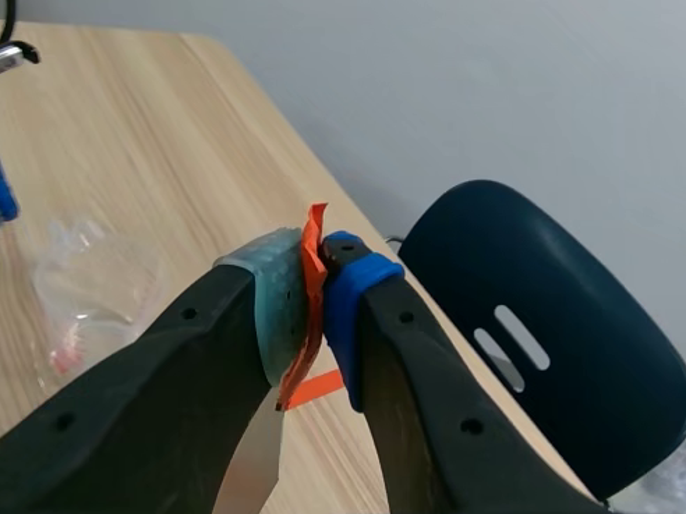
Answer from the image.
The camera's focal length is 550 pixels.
What's farther from the viewpoint: the spot at pixel column 430, row 131 or the spot at pixel column 276, row 358?
Options: the spot at pixel column 276, row 358 | the spot at pixel column 430, row 131
-> the spot at pixel column 430, row 131
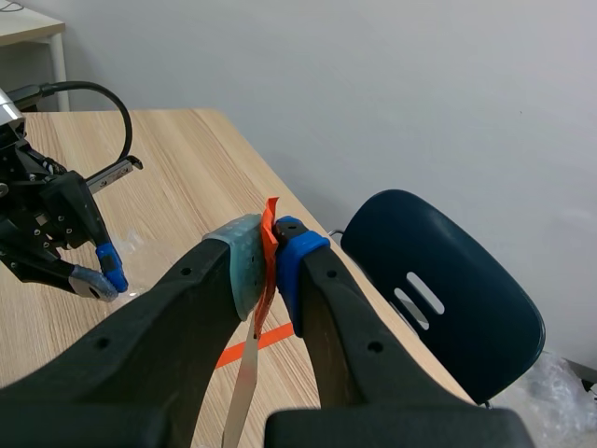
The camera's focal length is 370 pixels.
What's farther from the viewpoint: the spot at pixel column 513, row 274 or the spot at pixel column 539, row 142?
Options: the spot at pixel column 539, row 142 | the spot at pixel column 513, row 274
-> the spot at pixel column 513, row 274
